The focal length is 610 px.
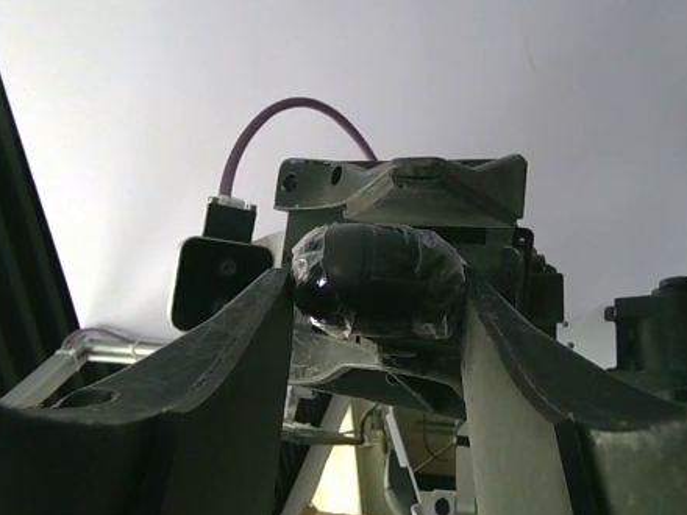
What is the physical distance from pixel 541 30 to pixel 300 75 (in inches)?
11.25

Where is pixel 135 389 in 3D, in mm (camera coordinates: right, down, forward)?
(-26, 17, 81)

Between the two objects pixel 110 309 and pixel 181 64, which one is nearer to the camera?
pixel 181 64

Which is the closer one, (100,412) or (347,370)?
(100,412)

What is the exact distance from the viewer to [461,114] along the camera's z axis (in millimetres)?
709

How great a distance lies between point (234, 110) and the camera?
2.556ft

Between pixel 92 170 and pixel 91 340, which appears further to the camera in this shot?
pixel 91 340

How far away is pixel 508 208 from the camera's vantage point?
7.26 inches

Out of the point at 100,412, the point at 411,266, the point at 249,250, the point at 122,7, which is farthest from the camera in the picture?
the point at 122,7

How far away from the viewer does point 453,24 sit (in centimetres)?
66.5

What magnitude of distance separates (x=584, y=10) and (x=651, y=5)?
6.8 centimetres

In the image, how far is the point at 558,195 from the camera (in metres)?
0.723

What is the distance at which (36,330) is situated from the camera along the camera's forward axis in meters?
2.762

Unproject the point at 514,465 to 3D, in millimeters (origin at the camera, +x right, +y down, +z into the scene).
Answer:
(25, 30, 88)

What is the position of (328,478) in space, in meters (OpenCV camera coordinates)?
(-0.104, 1.649, 4.684)

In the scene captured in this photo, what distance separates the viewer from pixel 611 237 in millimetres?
730

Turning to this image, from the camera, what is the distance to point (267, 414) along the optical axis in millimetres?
118

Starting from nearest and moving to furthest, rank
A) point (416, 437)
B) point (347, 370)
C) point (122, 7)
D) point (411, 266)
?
1. point (411, 266)
2. point (347, 370)
3. point (122, 7)
4. point (416, 437)

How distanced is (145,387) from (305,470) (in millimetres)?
5016

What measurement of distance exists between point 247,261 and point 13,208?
2620mm

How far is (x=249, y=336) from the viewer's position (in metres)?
0.104

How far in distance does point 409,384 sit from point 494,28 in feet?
1.848

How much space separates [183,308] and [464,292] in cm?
16.2
